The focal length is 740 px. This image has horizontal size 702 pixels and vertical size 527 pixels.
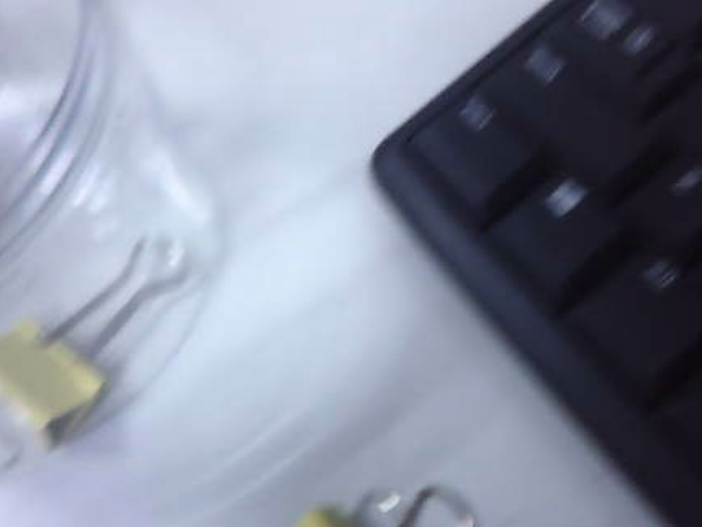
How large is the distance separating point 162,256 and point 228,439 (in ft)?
0.162

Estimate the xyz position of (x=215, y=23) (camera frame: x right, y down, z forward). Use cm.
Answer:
(-3.9, -6.9, 21.8)

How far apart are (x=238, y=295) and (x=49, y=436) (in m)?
0.050

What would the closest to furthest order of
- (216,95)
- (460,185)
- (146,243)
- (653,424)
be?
(653,424) → (460,185) → (146,243) → (216,95)

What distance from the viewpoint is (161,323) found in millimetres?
176

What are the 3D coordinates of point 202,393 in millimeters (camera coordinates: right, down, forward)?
(-33, 29, 167)

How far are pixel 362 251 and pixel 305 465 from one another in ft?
0.170

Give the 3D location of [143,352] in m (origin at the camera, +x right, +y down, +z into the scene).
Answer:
(-0.048, 0.021, 0.173)

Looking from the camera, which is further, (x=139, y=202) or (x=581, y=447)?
(x=139, y=202)

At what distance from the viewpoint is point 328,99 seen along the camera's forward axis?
201 millimetres

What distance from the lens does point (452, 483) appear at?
0.151 m

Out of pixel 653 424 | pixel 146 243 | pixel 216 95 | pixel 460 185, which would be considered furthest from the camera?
pixel 216 95

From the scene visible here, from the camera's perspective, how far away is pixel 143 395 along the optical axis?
0.168 meters

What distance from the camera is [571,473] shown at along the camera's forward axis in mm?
149

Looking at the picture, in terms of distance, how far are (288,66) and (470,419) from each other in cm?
11.0

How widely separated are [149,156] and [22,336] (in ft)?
0.184

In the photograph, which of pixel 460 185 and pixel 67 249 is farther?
pixel 67 249

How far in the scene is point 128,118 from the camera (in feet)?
0.664

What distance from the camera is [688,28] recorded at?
0.161m

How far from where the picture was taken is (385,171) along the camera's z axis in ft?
0.560

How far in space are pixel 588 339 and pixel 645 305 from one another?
0.012 metres

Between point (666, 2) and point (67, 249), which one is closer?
point (666, 2)

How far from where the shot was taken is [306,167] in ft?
0.628
